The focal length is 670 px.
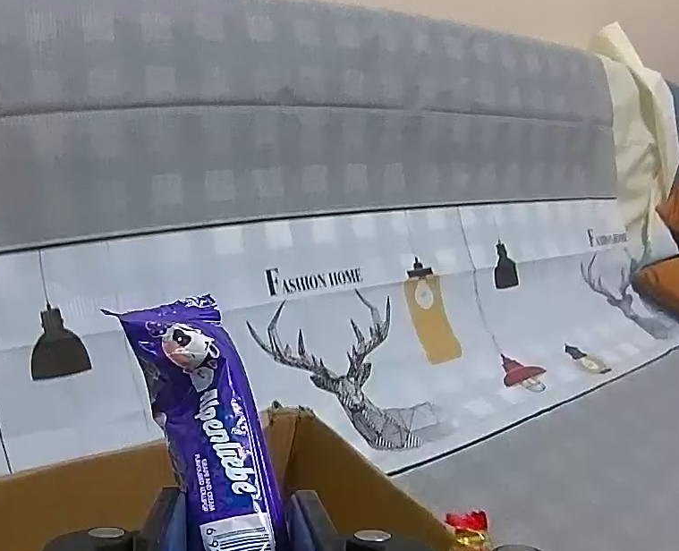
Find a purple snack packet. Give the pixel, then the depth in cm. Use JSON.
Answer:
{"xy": [207, 445], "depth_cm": 13.7}

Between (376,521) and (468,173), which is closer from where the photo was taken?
(376,521)

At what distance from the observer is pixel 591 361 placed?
917 millimetres

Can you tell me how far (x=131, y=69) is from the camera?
2.031 ft

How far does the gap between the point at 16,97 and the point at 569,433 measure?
2.264 ft

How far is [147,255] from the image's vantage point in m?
0.633

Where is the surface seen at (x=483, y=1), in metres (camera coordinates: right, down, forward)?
(0.251, -0.459, 1.036)

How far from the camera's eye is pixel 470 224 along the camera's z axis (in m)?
0.908

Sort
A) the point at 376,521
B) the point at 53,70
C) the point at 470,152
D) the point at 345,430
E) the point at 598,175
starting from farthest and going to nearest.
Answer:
1. the point at 598,175
2. the point at 470,152
3. the point at 345,430
4. the point at 53,70
5. the point at 376,521

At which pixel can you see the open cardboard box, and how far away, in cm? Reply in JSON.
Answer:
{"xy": [46, 504], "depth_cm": 37.3}

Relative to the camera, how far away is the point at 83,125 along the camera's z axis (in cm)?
59.4

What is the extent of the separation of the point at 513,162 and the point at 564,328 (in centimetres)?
25.8

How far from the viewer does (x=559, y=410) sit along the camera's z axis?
78.5 centimetres

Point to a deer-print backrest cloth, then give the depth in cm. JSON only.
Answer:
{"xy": [351, 365], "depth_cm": 74.4}

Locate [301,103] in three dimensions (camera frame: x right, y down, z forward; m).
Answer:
(-0.039, -0.195, 0.738)

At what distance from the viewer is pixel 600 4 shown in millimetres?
1224

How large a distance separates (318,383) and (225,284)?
146 mm

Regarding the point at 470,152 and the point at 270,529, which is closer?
the point at 270,529

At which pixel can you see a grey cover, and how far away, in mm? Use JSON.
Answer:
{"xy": [619, 490], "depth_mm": 639}

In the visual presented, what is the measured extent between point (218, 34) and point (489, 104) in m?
0.423

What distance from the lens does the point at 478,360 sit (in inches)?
33.27
